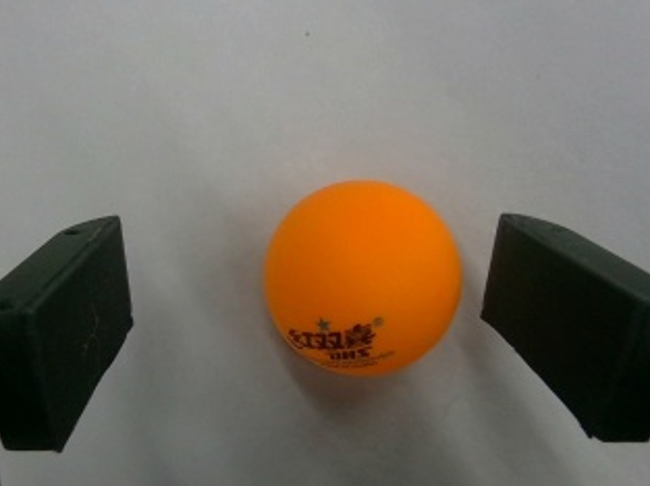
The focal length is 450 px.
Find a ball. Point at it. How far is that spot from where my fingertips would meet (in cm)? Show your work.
Where the fingertips would meet: pixel (310, 283), depth ≈ 11.2 cm
Ball: pixel (362, 277), depth ≈ 7.8 cm
Ahead = object depth - fingertip depth = 7.8 - 11.2 = -3.4 cm
Right of the fingertips ≈ 0.6 cm
Down from the fingertips ≈ -0.4 cm
Distance = sqrt(ahead^2 + right^2 + down^2) = sqrt((-3.4)^2 + 0.6^2 + (-0.4)^2) = 3.5 cm
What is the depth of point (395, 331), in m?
0.079
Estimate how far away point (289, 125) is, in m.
0.119
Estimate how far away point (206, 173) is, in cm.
12.0
